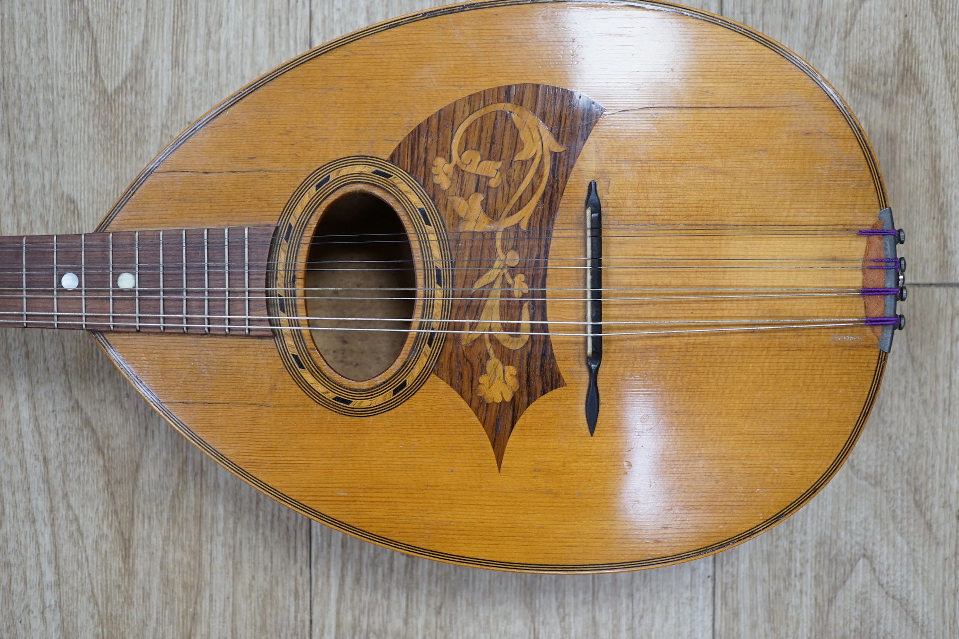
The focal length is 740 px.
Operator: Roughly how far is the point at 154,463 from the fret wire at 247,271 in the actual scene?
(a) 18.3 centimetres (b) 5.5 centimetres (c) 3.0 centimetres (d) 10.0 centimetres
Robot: (d)
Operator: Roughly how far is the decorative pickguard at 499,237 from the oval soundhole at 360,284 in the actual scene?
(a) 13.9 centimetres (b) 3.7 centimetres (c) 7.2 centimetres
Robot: (c)
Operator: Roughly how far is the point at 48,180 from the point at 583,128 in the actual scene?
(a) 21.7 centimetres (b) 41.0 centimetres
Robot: (a)
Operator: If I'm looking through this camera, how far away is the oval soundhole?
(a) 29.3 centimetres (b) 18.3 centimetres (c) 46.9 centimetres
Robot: (a)
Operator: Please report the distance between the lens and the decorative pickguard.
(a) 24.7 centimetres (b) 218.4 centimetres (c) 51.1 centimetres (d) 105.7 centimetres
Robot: (a)
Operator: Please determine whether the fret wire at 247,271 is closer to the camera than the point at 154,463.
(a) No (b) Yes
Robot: (b)
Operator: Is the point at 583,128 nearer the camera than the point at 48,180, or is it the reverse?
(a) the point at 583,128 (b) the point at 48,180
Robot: (a)
